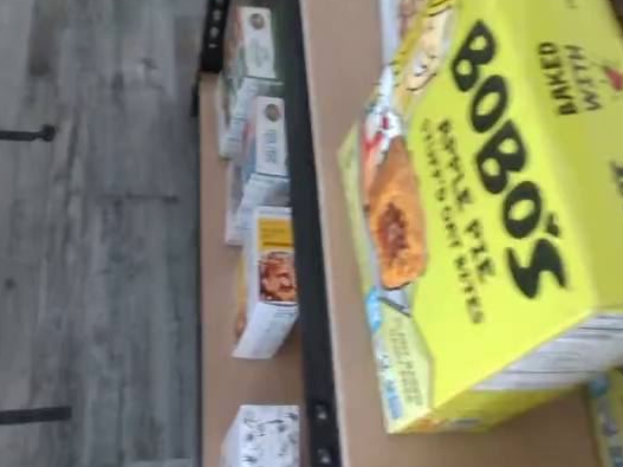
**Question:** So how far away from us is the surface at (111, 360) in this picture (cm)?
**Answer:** 102.2 cm, roughly.

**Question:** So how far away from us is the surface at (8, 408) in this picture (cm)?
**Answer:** 96.4 cm, roughly.

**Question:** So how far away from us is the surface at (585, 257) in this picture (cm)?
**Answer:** 19.7 cm, roughly.

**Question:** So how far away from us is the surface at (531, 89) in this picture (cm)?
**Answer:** 22.2 cm, roughly.

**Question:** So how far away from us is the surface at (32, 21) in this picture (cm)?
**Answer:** 130.4 cm, roughly.

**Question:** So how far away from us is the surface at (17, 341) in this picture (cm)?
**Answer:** 101.1 cm, roughly.

